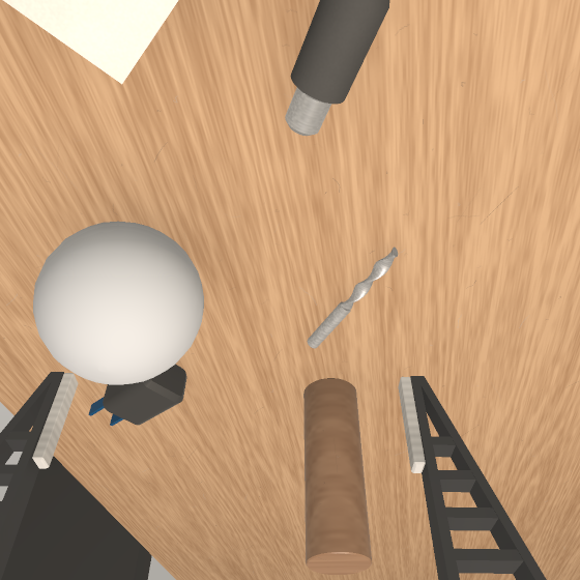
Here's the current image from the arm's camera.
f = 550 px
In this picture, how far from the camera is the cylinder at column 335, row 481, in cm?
23.7

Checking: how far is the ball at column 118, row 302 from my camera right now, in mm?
166

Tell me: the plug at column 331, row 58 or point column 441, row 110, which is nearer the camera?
plug at column 331, row 58

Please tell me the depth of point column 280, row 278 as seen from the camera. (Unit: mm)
224

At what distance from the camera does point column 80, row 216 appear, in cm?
20.2

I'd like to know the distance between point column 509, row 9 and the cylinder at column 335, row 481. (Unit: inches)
7.3

